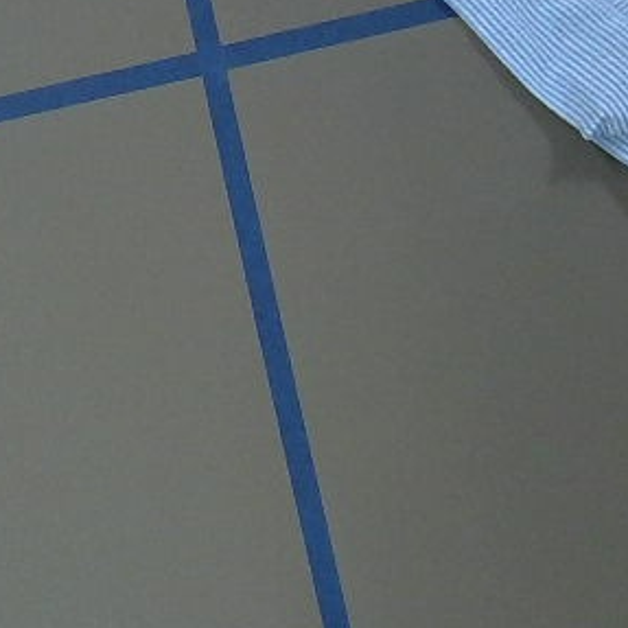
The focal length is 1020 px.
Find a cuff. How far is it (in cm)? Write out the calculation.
Position in the image: (580, 55)
Opposite edges: (542, 99), (623, 16)
Size in the image = √((623 - 542)² + (99 - 16)²) = 116 px
Physical size ≈ 4.4 cm
Depth = focal length × physical size / size in the image = 1020 × 4.4 / 116 = 38.7 cm
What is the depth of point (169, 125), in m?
0.402
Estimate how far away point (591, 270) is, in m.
0.392
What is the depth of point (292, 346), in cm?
39.5
